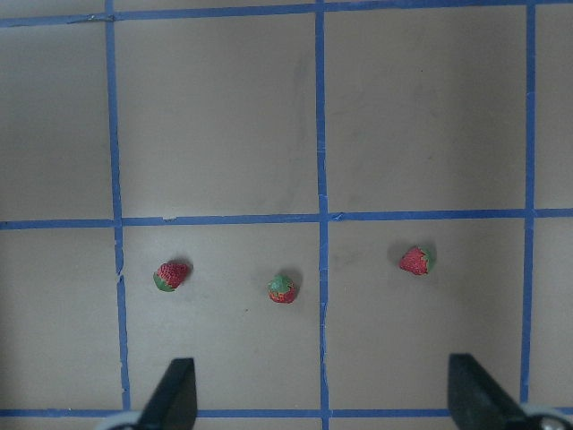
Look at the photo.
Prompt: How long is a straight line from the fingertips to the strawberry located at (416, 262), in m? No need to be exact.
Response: 0.32

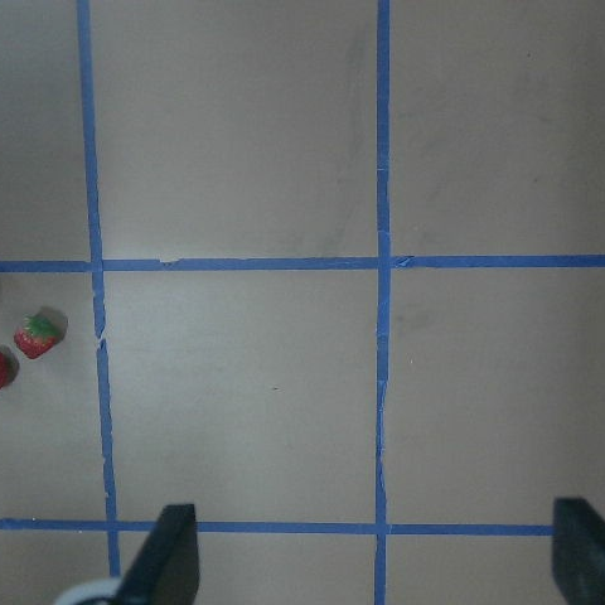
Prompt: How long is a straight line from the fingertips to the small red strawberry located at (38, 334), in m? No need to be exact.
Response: 0.41

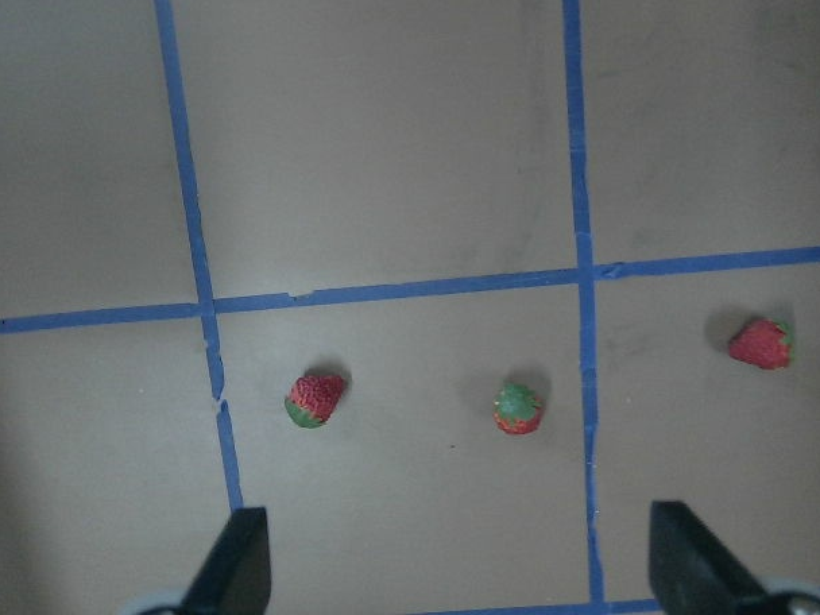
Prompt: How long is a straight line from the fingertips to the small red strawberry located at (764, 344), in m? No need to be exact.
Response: 0.30

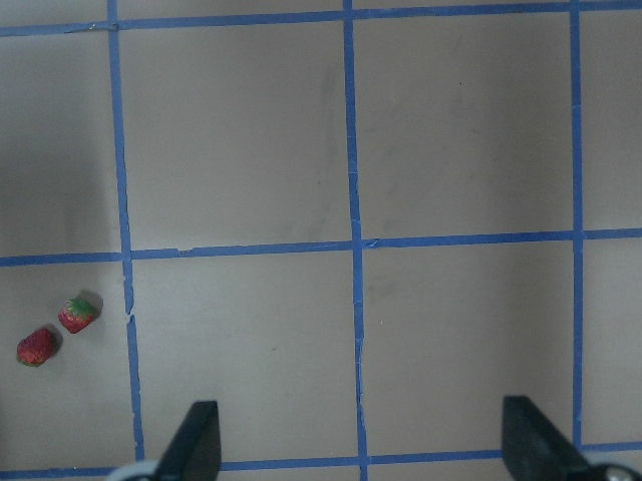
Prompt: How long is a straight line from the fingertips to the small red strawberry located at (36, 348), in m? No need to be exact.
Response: 0.44

